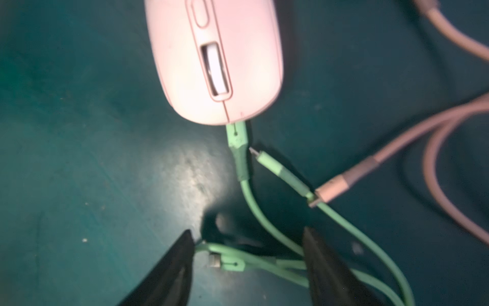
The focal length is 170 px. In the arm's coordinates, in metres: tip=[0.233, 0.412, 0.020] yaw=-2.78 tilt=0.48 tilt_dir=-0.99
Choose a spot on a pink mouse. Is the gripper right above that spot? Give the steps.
Pink mouse: pixel (216, 47)
Going straight down, the gripper lands at: (247, 234)
Gap right in the picture ≈ -0.010 m
Gap up in the picture ≈ 0.089 m
Picture right, in the arm's axes = (cos(yaw), sin(yaw)) = (cos(-2.78), sin(-2.78)) = (-0.935, -0.354)
Picture up, in the arm's axes = (-sin(yaw), cos(yaw)) = (0.354, -0.935)
Move = gap right · picture right + gap up · picture up = -0.010 · (-0.935, -0.354) + 0.089 · (0.354, -0.935) = (0.041, -0.080) m
New position = tip + move = (0.233, 0.412) + (0.041, -0.080) = (0.274, 0.332) m
Distance to move = √(0.041² + (-0.080)²) = 0.090 m
Lined up (within 0.02 m)? 0.090 ≥ 0.02, so no
